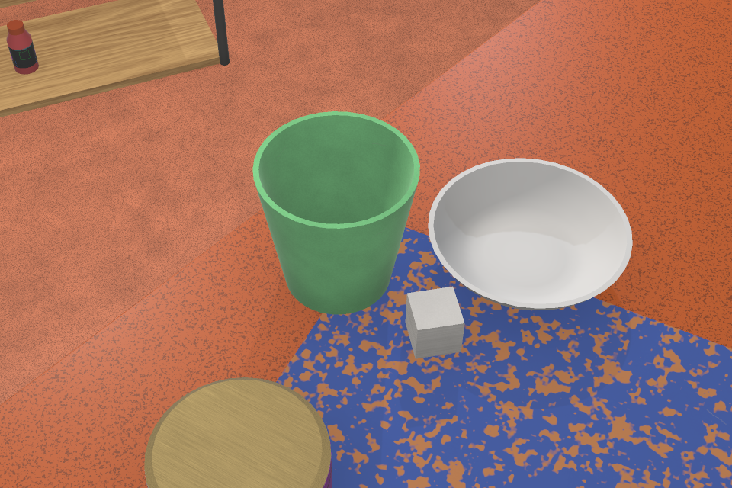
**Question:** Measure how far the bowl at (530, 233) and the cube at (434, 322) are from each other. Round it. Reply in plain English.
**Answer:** The cube at (434, 322) lies at a distance from the bowl at (530, 233) of about 10 centimetres.

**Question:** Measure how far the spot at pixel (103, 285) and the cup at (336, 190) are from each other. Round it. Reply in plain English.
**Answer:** The cup at (336, 190) lies at a distance from the spot at pixel (103, 285) of about 124 centimetres.

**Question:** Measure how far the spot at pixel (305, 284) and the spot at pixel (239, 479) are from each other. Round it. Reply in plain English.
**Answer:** The spot at pixel (239, 479) lies at a distance from the spot at pixel (305, 284) of about 12 centimetres.

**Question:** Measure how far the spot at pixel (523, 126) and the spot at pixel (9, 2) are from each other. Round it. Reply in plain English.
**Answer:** The spot at pixel (9, 2) lies at a distance from the spot at pixel (523, 126) of about 142 centimetres.

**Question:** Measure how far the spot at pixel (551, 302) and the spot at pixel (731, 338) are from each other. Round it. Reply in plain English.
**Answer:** The spot at pixel (731, 338) lies at a distance from the spot at pixel (551, 302) of about 10 centimetres.

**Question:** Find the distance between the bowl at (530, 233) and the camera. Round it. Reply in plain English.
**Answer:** The z-distance from the camera to the bowl at (530, 233) is 63 centimetres.

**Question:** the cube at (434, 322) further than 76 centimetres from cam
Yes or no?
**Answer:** No

